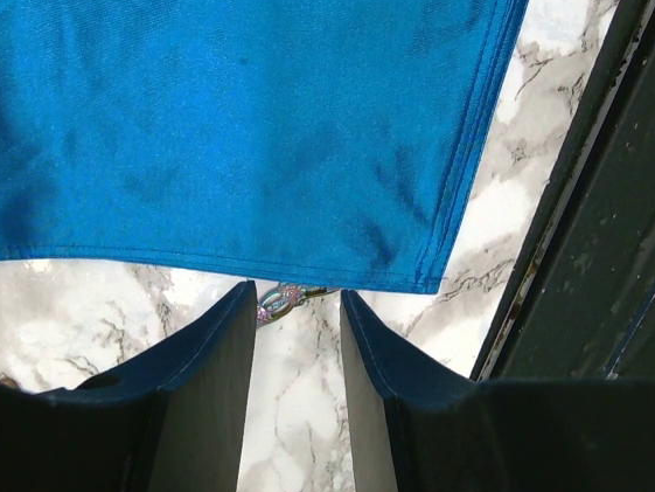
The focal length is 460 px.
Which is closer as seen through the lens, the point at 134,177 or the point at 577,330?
the point at 134,177

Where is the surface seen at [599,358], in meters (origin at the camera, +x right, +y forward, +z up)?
(0.156, 0.265, -0.064)

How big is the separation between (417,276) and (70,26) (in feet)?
0.60

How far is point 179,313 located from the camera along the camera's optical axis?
22.9 cm

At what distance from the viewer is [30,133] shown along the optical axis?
181 mm

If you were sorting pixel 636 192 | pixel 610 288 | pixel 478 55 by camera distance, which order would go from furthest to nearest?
pixel 610 288 > pixel 636 192 > pixel 478 55

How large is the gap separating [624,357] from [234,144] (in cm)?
24.4

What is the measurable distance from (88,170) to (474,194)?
0.18 m

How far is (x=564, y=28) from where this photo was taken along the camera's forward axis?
194 millimetres

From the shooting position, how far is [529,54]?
0.20 metres

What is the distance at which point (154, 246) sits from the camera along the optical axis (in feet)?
0.69

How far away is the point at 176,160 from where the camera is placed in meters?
0.20

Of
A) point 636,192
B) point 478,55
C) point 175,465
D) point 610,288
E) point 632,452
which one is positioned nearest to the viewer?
point 632,452

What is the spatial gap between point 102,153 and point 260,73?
7.7 centimetres

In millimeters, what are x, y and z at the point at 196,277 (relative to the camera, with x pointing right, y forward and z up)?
(-64, 222, -15)

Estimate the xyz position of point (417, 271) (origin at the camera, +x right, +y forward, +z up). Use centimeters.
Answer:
(4.4, 22.6, -1.3)

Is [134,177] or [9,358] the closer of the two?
[134,177]

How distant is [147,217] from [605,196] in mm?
220

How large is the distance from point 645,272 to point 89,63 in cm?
28.6

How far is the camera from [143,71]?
0.599ft

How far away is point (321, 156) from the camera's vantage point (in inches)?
7.97

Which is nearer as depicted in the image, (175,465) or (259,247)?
(175,465)

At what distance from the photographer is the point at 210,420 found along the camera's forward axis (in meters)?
0.09
